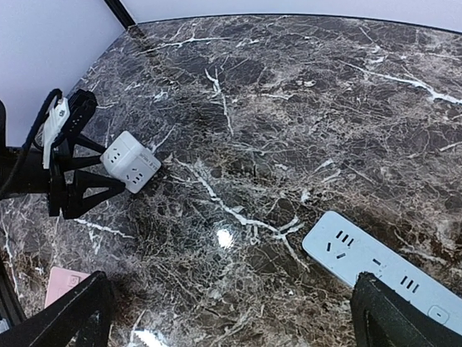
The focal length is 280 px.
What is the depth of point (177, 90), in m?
0.481
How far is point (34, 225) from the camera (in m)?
0.442
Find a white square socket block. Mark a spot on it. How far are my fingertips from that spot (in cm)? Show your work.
Where the fingertips would meet: at (233, 292), depth ≈ 9.4 cm
White square socket block: at (128, 162), depth ≈ 35.0 cm
Ahead = object depth - fingertip depth = 35.0 - 9.4 = 25.6 cm
Right of the fingertips ≈ -13.4 cm
Down from the fingertips ≈ -3.4 cm
Total distance = √(ahead² + right² + down²) = √(25.6² + (-13.4)² + (-3.4)²) = 29.1 cm
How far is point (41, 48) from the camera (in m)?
0.647
